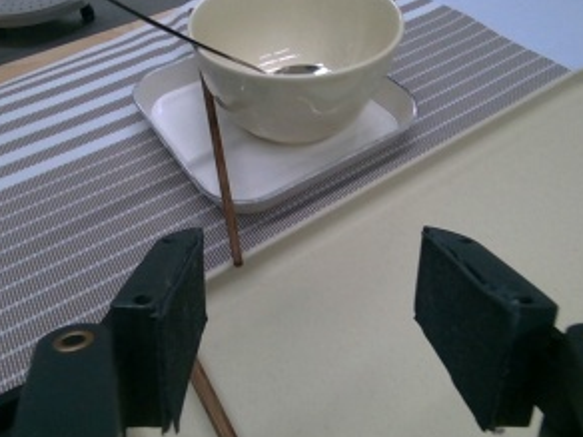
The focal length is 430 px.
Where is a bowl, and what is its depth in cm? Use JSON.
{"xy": [336, 30], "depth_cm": 28.6}
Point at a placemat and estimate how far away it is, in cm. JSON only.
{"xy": [38, 188], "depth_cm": 26.7}
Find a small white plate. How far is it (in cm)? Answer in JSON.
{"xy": [272, 170], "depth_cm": 26.3}
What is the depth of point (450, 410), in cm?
17.6
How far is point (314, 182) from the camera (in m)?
0.251
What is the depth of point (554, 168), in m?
0.254
